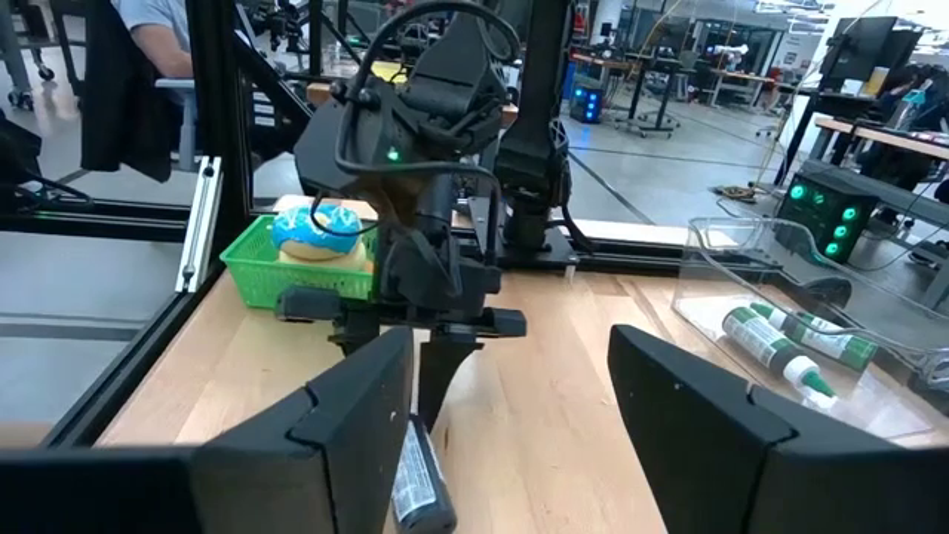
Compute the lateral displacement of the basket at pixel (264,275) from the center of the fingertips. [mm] 197 mm left
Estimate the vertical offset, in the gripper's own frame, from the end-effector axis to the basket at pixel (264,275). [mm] 106 mm down
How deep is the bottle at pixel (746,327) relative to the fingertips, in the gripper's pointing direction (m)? ~0.316 m
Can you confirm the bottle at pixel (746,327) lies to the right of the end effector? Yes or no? yes
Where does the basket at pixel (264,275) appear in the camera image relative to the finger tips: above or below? above
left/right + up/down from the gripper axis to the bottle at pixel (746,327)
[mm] 253 mm right, then 165 mm down
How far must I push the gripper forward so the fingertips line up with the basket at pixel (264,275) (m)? ~0.304 m
